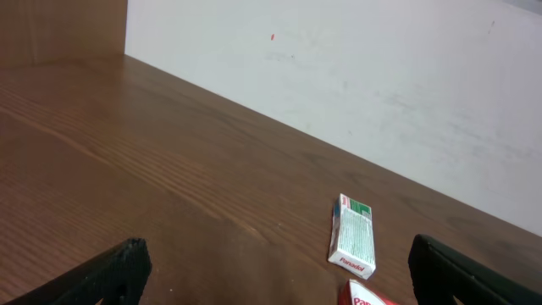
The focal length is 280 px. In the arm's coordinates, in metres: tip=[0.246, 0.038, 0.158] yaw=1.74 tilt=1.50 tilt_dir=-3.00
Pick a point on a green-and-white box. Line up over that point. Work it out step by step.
Green-and-white box: at (352, 242)
Spot straight below the gripper: below the picture
Error right in the picture ≈ 0.151 m
Error up in the picture ≈ 0.164 m
Picture right, in the arm's axes = (cos(yaw), sin(yaw)) = (cos(1.74), sin(1.74)) = (-0.168, 0.986)
Picture up, in the arm's axes = (-sin(yaw), cos(yaw)) = (-0.986, -0.168)
Move = error right · picture right + error up · picture up = 0.151 · (-0.168, 0.986) + 0.164 · (-0.986, -0.168) = (-0.187, 0.121) m
New position = tip + move = (0.246, 0.038) + (-0.187, 0.121) = (0.059, 0.159) m
Distance to move = √((-0.187)² + 0.121²) = 0.223 m
Lined up already (within 0.02 m)? 0.223 ≥ 0.02, so no
